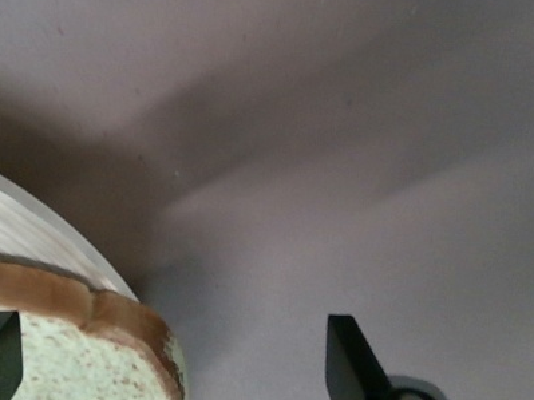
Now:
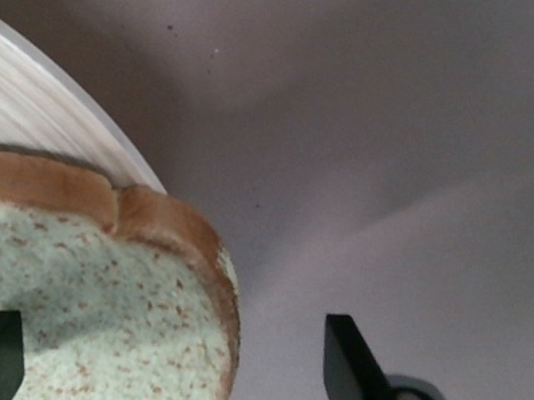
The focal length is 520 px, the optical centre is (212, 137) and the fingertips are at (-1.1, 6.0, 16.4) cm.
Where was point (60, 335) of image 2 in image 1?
[51, 398]
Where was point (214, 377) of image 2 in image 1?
out of view
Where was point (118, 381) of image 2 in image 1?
out of view
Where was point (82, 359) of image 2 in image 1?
out of view
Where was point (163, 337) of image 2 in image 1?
out of view
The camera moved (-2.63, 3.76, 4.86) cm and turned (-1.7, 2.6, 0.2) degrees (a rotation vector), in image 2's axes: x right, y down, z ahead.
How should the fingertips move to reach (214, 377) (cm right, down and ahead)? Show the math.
Match in image 1: out of view, so can't triangulate
Depth ≈ 14.6 cm
Right of the camera = (x - centre x) * depth / focal length = (214 - 212) * 14.6 / 520 = 0.1 cm
Down from the camera = (y - centre y) * depth / focal length = (377 - 137) * 14.6 / 520 = 6.7 cm
From the fingertips = (right, down, depth) - fingertips = (0.1, 6.7, 14.6) - (-1.1, 6.0, 16.4) = (1.2, 0.7, -1.8) cm
Would closing now pinch that exact spot? yes
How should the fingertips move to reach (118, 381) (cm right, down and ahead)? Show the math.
Match in image 1: out of view, so can't triangulate
Depth ≈ 15.4 cm
Right of the camera = (x - centre x) * depth / focal length = (118 - 212) * 15.4 / 520 = -2.8 cm
Down from the camera = (y - centre y) * depth / focal length = (381 - 137) * 15.4 / 520 = 7.2 cm
From the fingertips = (right, down, depth) - fingertips = (-2.8, 7.2, 15.4) - (-1.1, 6.0, 16.4) = (-1.7, 1.2, -1.0) cm
Would closing now pinch that exact spot? maybe
